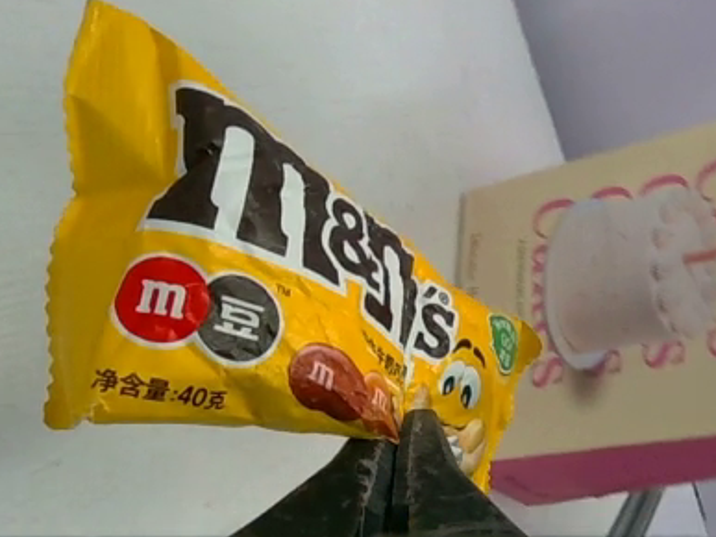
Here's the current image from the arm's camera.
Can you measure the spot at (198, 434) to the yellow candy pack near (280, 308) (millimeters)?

204 millimeters

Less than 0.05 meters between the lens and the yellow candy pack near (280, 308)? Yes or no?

no

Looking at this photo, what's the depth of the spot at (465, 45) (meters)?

0.61 meters

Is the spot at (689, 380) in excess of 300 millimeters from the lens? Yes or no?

yes

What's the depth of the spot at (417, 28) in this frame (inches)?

22 inches

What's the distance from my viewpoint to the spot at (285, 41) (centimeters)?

42 centimeters

